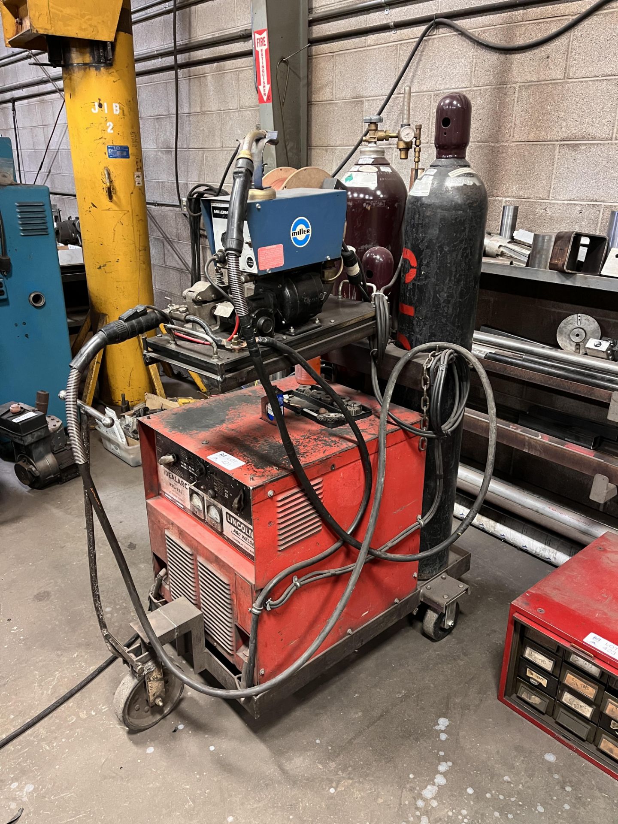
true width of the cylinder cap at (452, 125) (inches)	3.7
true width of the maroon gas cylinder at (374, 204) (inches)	7.5
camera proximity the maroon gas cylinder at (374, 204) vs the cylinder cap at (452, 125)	cylinder cap
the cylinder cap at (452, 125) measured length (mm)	184
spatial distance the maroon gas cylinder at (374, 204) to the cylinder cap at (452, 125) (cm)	41.4
